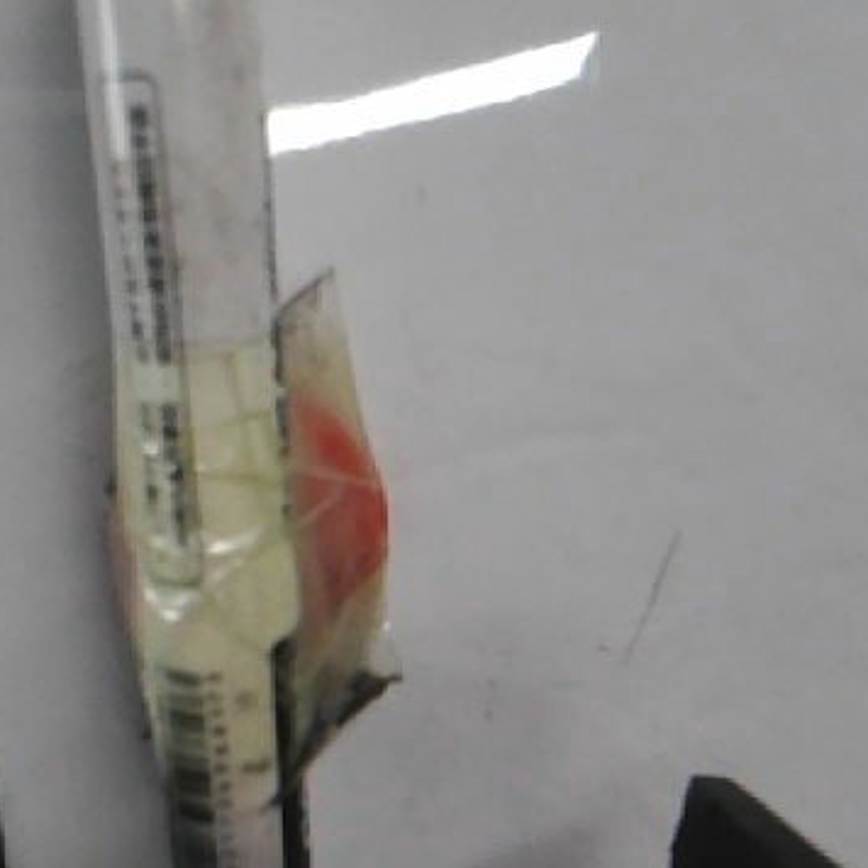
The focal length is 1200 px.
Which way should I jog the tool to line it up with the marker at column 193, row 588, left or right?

In this image, the marker at column 193, row 588 sits on the gripper's left.

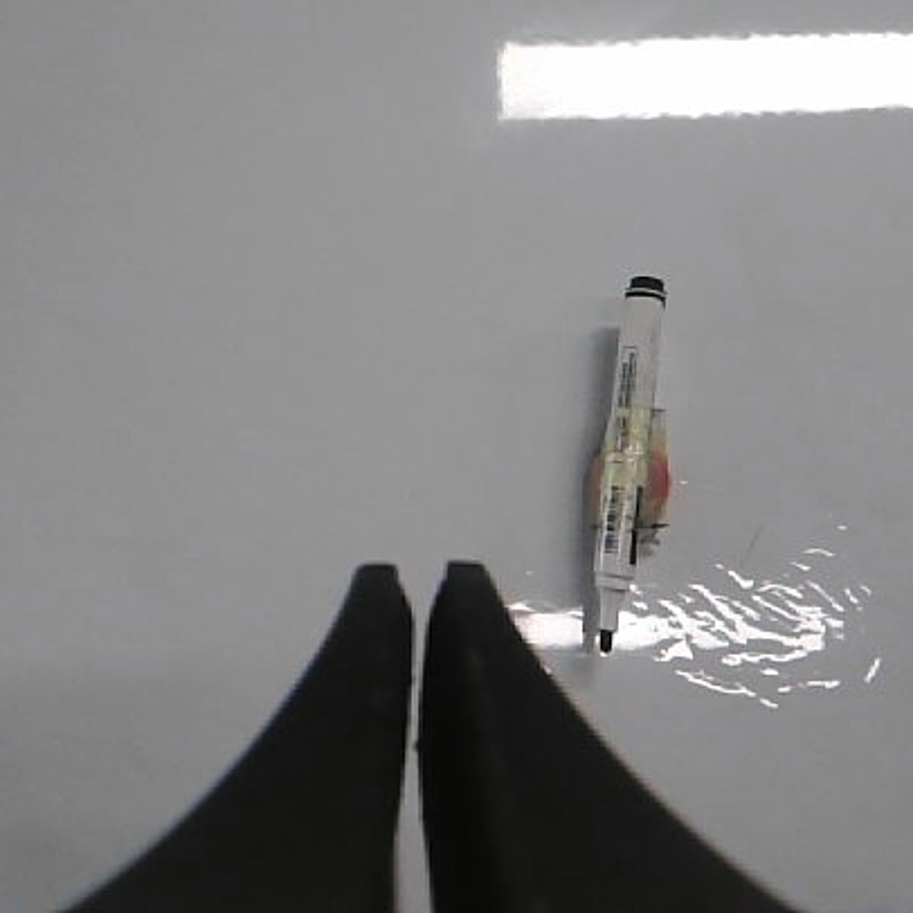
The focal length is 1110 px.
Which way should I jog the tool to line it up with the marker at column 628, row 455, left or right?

In this image, the marker at column 628, row 455 sits on the gripper's right.

